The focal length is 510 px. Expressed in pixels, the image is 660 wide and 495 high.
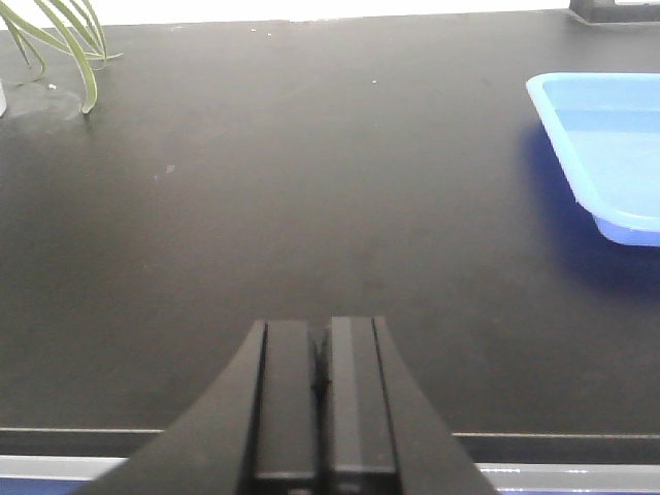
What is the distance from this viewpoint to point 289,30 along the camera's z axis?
0.775 metres

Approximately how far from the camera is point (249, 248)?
355mm

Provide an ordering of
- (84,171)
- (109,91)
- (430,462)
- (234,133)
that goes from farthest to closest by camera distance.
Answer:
1. (109,91)
2. (234,133)
3. (84,171)
4. (430,462)

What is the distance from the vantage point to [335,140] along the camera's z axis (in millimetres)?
479

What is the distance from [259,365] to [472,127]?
1.433 ft

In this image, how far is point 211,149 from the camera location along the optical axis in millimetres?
480

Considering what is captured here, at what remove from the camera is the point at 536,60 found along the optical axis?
2.040 feet

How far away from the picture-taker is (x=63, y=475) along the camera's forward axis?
9.75 inches

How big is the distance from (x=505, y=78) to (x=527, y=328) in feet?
1.249

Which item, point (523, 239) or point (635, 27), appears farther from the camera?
point (635, 27)

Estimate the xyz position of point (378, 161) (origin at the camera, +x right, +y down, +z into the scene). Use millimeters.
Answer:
(52, -57, 443)

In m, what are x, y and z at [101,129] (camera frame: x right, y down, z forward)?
(-0.224, -0.100, 0.525)

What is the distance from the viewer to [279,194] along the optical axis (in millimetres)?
409

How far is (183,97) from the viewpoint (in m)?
0.585

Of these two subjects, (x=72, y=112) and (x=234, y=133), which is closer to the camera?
(x=234, y=133)

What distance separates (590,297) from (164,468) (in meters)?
0.296

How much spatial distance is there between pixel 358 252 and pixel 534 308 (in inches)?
4.48

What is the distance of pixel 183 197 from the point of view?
413mm

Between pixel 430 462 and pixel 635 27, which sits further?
pixel 635 27

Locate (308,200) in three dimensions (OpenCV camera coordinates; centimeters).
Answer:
(-0.9, -2.0, 40.0)

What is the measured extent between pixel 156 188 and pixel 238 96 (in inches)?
7.73

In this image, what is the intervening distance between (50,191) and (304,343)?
401 mm

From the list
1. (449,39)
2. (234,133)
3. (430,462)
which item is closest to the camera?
(430,462)
